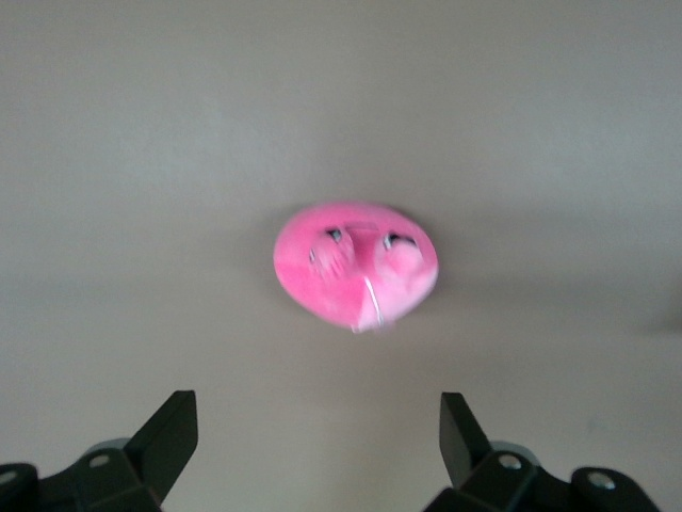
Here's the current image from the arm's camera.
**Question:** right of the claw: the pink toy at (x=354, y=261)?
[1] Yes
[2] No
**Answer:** 1

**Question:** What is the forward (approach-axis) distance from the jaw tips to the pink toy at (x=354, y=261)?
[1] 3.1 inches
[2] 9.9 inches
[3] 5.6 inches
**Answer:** 2

